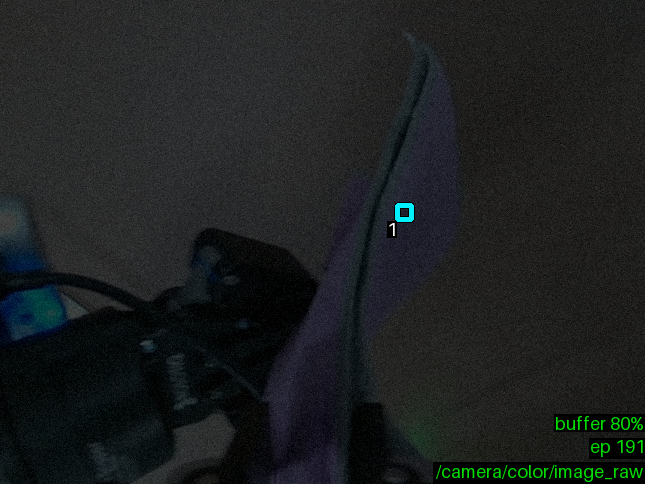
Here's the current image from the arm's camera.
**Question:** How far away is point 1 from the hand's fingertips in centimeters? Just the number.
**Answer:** 7.1

